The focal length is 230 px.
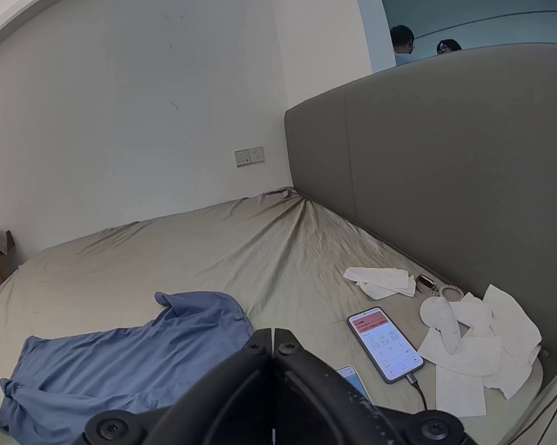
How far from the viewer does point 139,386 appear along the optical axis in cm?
29.9

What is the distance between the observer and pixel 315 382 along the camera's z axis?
63 mm

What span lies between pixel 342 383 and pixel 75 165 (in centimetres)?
171.2

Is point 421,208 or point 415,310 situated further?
point 421,208

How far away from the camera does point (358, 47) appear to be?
603mm

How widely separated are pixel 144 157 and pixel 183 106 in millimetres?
380

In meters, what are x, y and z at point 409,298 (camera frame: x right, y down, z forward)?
(0.282, 0.163, 0.437)

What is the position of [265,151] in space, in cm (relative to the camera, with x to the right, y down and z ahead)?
(-7.7, -44.0, 140.3)

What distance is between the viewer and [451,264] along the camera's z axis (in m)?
0.416

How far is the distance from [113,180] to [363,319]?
1491 millimetres

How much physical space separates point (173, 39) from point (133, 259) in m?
1.274

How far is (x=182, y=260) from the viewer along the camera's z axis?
2.480ft

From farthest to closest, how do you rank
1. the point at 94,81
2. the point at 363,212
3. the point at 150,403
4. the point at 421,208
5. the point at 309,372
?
1. the point at 94,81
2. the point at 363,212
3. the point at 421,208
4. the point at 150,403
5. the point at 309,372

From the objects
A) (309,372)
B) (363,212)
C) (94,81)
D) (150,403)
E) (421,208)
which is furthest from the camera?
(94,81)

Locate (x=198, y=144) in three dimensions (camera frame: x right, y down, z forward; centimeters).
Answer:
(-47.4, -46.2, 128.7)

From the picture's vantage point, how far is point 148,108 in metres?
1.137

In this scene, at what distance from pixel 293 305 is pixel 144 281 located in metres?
0.484

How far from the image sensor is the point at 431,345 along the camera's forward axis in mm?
309

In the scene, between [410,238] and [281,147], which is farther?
[281,147]

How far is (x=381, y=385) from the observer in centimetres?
27.4

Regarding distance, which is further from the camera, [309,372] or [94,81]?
[94,81]

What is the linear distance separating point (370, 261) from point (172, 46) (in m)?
1.529

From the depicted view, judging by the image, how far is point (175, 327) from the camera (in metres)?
0.427
